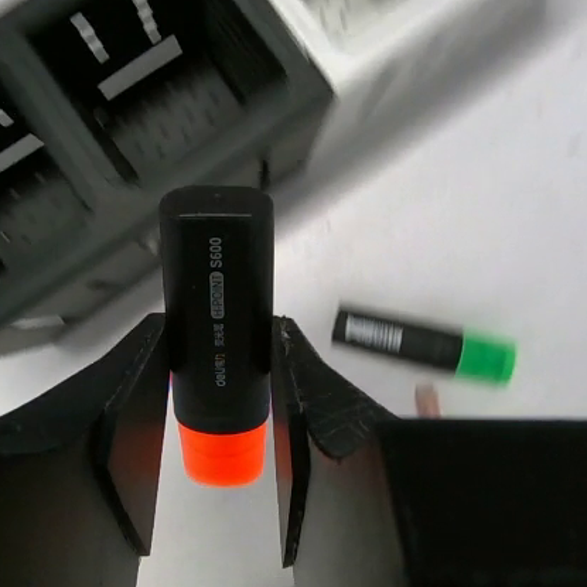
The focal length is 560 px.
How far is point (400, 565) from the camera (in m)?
0.037
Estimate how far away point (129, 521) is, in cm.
9.3
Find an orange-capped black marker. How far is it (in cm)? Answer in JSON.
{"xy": [215, 227], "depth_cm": 12.0}
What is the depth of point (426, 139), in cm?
33.7
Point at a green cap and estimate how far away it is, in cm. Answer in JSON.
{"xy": [488, 357], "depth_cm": 31.5}
